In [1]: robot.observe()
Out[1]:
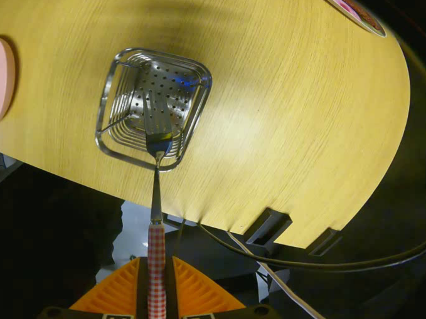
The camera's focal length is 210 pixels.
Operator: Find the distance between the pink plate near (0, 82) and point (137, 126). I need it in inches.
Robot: 10.2 inches
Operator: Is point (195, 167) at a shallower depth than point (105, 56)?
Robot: no
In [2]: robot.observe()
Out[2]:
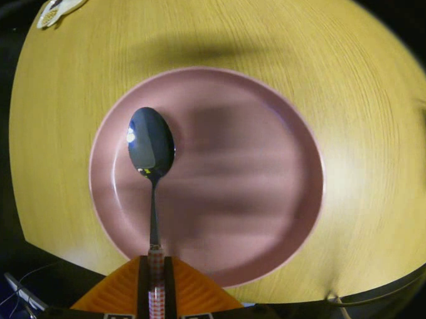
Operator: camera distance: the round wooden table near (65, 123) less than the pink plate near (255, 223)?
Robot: no
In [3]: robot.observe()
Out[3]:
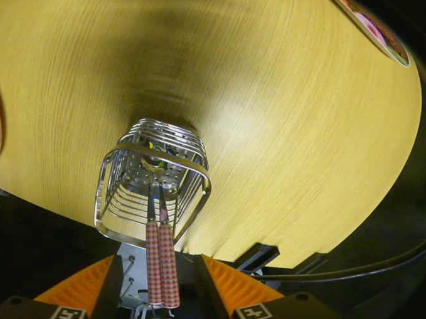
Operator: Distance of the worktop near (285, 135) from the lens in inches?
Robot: 8.8 inches
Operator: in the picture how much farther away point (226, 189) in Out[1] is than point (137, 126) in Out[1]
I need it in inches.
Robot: 2.5 inches
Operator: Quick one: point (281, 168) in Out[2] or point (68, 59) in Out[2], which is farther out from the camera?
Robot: point (68, 59) in Out[2]
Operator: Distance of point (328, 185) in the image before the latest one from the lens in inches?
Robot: 6.3 inches
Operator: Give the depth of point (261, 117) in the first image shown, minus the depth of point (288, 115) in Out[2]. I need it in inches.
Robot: 4.0 inches
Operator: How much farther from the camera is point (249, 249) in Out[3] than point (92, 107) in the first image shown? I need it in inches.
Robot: 4.2 inches
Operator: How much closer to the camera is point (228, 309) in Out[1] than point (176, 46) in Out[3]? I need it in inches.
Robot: 3.7 inches
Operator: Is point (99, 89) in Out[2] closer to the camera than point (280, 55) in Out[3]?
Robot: no
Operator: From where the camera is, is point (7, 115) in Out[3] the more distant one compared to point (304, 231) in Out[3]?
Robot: no
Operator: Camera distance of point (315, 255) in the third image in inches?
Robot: 14.6 inches
